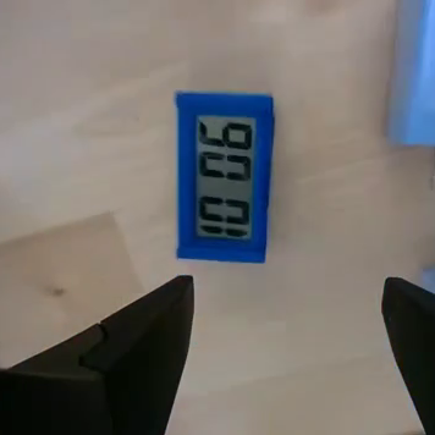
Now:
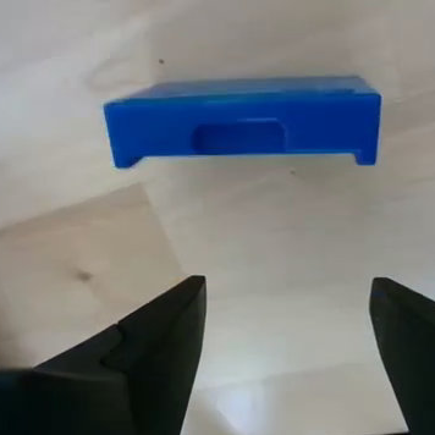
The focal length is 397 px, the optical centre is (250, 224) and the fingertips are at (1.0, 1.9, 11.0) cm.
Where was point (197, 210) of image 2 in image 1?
[157, 235]
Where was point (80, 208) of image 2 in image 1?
[59, 230]
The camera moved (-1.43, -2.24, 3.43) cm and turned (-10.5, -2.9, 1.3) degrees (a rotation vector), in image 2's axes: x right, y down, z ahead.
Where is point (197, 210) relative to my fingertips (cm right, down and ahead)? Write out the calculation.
In image 1: (157, 235)
Lens distortion: small
Without the rotation = (157, 235) rotated by (10.5, 2.9, -1.3) degrees = (177, 164)
Parallax in y = 164 - 210 = -46 px
Pixels from centre = 164 - 224 = -60 px
Depth = (focal length * move down - pixels from centre * move ahead) / parallax = (397 * (-2.24) - (-60) * 3.43) / (-46) = (-889.28 - (-205.8)) / (-46) = -683.48 / (-46) = 14.9 cm
Right of the camera = (x - centre x) * depth / focal length = (197 - 250) * 14.9 / 397 = -2.0 cm
Down from the camera = (y - centre y) * depth / focal length = (210 - 224) * 14.9 / 397 = -0.5 cm
Offset = (right, down, depth) - fingertips = (-2.0, -0.5, 14.9) - (1.0, 1.9, 11.0) = (-3.0, -2.4, 3.9) cm
Would closing now pinch that exact spot? no
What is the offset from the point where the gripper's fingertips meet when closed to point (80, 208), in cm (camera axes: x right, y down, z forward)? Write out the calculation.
In image 1: (59, 230)
Lens distortion: small
Without the rotation = (59, 230) rotated by (10.5, 2.9, -1.3) degrees = (80, 161)
Parallax in y = 161 - 208 = -47 px
Pixels from centre = 161 - 224 = -63 px
Depth = (focal length * move down - pixels from centre * move ahead) / parallax = (397 * (-2.24) - (-63) * 3.43) / (-47) = (-889.28 - (-216.09)) / (-47) = -673.19 / (-47) = 14.3 cm
Right of the camera = (x - centre x) * depth / focal length = (80 - 250) * 14.3 / 397 = -6.1 cm
Down from the camera = (y - centre y) * depth / focal length = (208 - 224) * 14.3 / 397 = -0.6 cm
Offset = (right, down, depth) - fingertips = (-6.1, -0.6, 14.3) - (1.0, 1.9, 11.0) = (-7.1, -2.5, 3.3) cm
Would closing now pinch that exact spot? no
